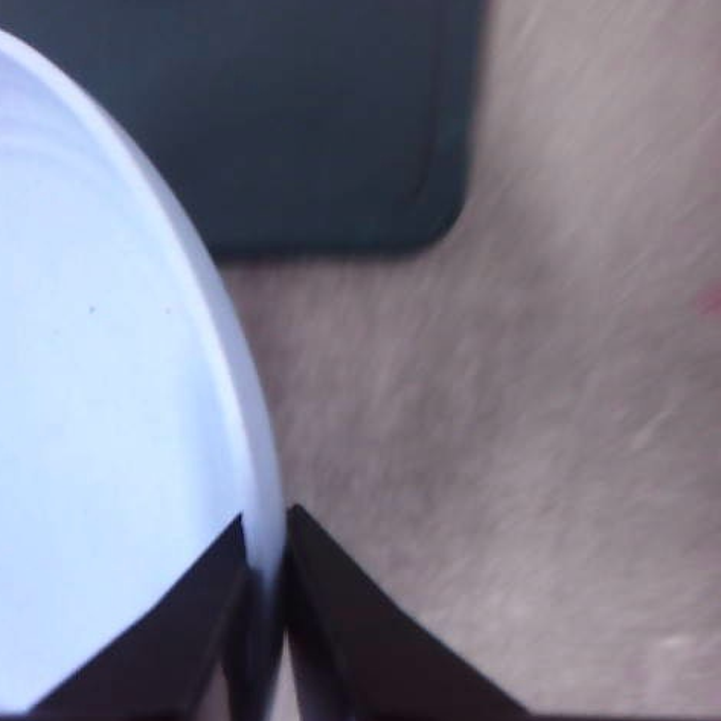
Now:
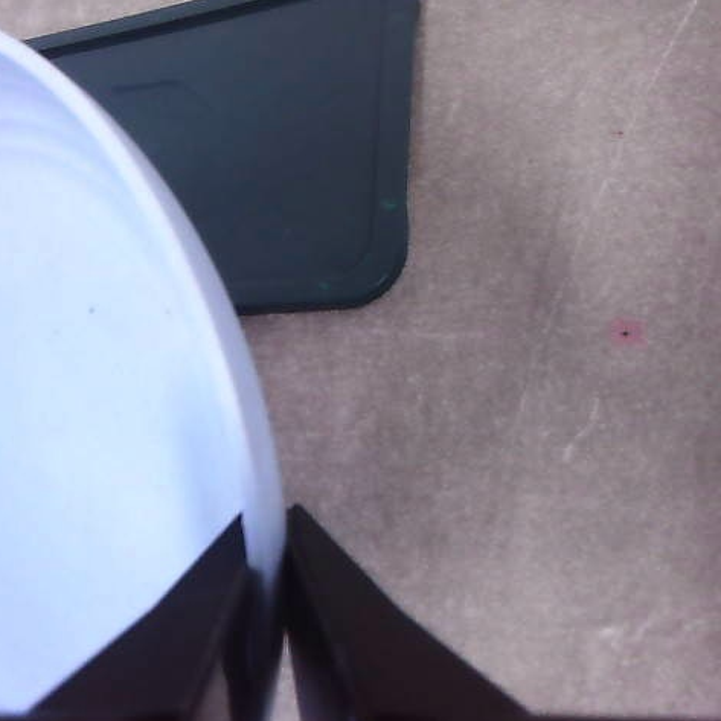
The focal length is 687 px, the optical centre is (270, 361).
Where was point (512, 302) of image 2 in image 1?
[587, 261]
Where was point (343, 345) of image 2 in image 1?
[385, 302]
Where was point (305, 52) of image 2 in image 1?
out of view
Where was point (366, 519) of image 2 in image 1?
[404, 499]
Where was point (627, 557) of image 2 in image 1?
[702, 560]
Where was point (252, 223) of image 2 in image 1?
[284, 155]
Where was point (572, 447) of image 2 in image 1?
[646, 432]
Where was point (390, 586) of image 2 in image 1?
[429, 574]
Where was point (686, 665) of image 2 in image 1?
out of view
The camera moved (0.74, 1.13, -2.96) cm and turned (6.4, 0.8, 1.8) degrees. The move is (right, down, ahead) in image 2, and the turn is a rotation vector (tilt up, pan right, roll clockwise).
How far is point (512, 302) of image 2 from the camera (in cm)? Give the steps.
Same point in image 1: (587, 261)
Lens distortion: small
Without the rotation = (587, 261) rotated by (-6.4, -0.8, -1.8) degrees = (570, 329)
Parallax in x = 570 - 512 = 58 px
Pixels from centre = 570 - 270 = 300 px
Depth = (focal length × move right - pixels from centre × move ahead) / parallax = (687 × 0.74 - 300 × (-2.96)) / 58 = (508.38 - (-888)) / 58 = 1396.38 / 58 = 24.1 cm
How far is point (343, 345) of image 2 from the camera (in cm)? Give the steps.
Same point in image 1: (385, 302)
Lens distortion: small
Without the rotation = (385, 302) rotated by (-6.4, -0.8, -1.8) degrees = (374, 376)
Parallax in x = 374 - 343 = 31 px
Pixels from centre = 374 - 270 = 104 px
Depth = (focal length × move right - pixels from centre × move ahead) / parallax = (687 × 0.74 - 104 × (-2.96)) / 31 = (508.38 - (-307.84)) / 31 = 816.22 / 31 = 26.3 cm
